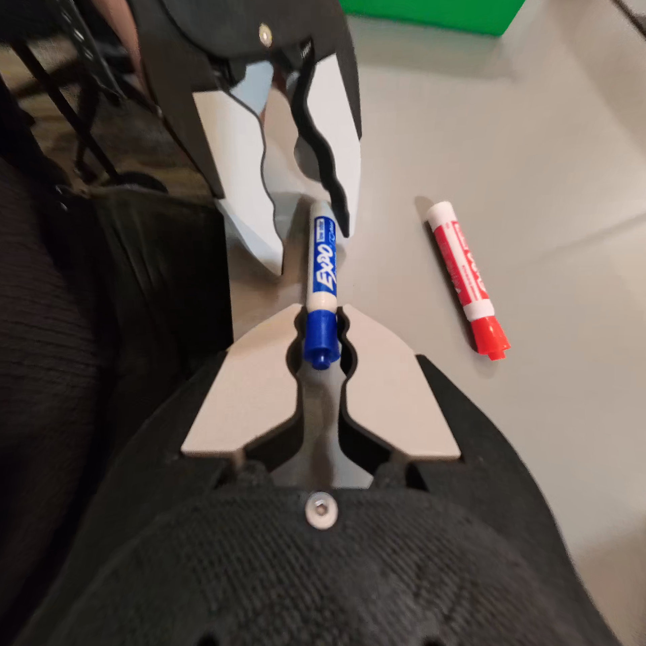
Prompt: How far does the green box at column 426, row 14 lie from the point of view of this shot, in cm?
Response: 30.7 cm

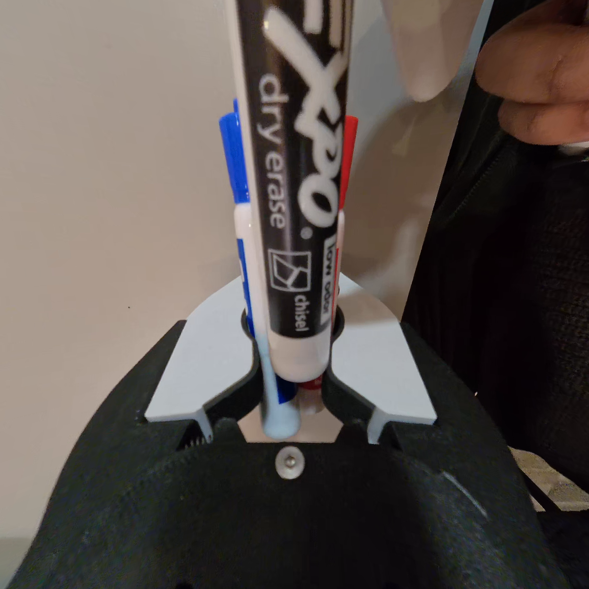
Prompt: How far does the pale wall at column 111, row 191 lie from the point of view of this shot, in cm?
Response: 12.5 cm

